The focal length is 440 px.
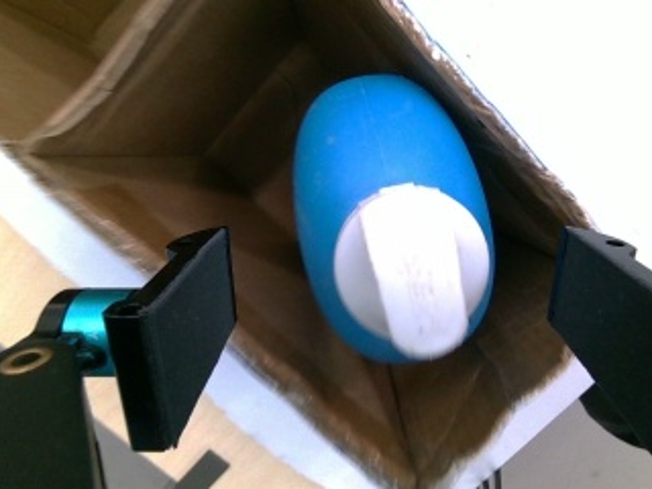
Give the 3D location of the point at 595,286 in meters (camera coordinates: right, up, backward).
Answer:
(0.053, -0.008, -0.083)

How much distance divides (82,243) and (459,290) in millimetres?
293

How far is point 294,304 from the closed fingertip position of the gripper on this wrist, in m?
0.082

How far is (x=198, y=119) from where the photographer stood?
0.704 ft

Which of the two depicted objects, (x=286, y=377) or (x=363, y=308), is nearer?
(x=363, y=308)

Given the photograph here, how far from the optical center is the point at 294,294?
198 mm

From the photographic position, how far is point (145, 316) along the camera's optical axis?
68mm

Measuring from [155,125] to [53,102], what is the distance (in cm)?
3.5

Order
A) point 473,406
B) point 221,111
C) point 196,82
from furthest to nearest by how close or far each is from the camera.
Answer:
point 221,111, point 196,82, point 473,406

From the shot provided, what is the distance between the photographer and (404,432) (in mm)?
168

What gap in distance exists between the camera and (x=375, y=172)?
0.104 meters

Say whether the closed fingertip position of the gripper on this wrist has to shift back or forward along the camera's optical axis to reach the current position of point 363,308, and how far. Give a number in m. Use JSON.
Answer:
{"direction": "back", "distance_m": 0.021}

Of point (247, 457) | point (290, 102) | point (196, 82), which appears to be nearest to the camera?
point (196, 82)

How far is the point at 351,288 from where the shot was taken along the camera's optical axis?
0.092m

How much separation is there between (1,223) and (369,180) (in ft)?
1.042

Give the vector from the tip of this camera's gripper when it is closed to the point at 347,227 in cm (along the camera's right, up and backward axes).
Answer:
(-1.3, 1.1, 2.2)

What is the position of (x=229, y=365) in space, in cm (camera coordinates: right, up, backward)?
(-6.6, -8.4, -31.0)

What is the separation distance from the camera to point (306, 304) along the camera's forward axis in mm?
197

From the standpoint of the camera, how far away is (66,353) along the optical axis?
6.6cm

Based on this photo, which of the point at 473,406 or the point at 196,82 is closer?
the point at 473,406

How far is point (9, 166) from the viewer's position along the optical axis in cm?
30.0

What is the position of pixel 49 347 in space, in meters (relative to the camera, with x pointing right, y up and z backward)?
(-0.040, -0.015, -0.067)

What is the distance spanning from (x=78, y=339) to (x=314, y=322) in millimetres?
117

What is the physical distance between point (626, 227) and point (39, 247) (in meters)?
0.391

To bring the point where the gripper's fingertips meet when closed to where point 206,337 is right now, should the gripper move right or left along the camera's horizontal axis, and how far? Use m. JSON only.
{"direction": "left", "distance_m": 0.041}

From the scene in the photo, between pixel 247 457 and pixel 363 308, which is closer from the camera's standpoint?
pixel 363 308

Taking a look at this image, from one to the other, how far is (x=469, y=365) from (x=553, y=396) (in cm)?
18.9
